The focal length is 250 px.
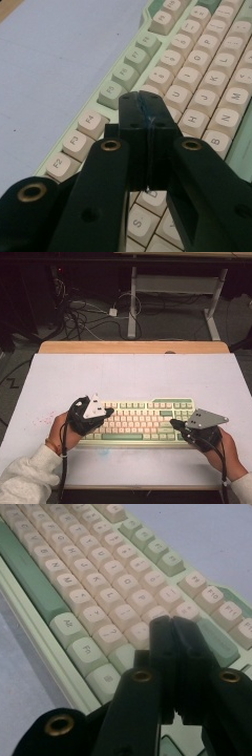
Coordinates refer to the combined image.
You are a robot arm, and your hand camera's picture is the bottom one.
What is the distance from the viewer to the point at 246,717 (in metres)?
0.055

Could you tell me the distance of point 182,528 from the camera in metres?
0.311

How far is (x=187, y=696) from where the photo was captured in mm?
78

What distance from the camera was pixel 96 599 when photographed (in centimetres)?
18.5

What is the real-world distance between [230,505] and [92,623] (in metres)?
0.336

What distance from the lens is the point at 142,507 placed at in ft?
1.077

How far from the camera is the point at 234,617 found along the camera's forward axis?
6.80 inches

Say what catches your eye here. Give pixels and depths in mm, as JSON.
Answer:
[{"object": "keyboard", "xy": [82, 579], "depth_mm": 195}]

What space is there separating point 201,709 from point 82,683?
0.285ft

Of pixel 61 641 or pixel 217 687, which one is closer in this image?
pixel 217 687

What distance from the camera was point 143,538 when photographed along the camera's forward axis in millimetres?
219

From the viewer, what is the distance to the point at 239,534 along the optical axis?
1.060ft

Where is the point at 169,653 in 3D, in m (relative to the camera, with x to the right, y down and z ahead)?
(0.014, 0.008, 0.081)

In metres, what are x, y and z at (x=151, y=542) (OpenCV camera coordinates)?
(0.022, -0.077, 0.216)

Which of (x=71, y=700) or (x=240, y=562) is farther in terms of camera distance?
(x=240, y=562)

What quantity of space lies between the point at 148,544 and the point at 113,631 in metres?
0.095

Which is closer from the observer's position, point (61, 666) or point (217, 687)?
point (217, 687)

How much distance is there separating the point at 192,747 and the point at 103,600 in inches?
4.38
